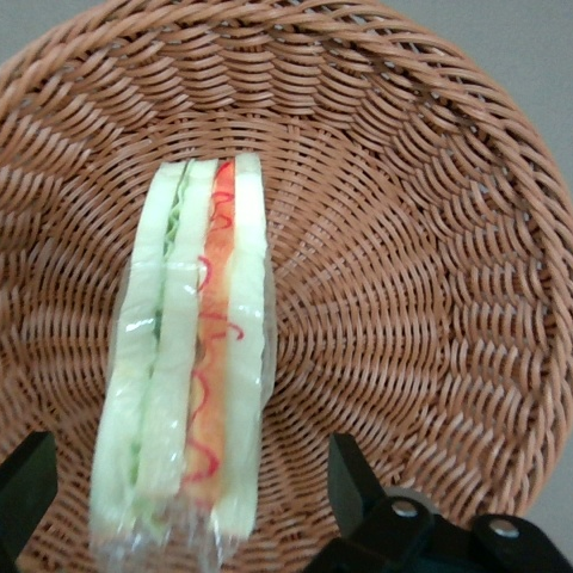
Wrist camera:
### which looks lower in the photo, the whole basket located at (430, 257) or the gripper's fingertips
the gripper's fingertips

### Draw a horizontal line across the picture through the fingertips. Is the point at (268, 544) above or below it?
below

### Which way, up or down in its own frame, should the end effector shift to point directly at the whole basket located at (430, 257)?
up

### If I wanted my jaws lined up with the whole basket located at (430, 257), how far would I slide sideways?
11.2 centimetres right

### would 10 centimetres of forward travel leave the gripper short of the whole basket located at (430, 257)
no

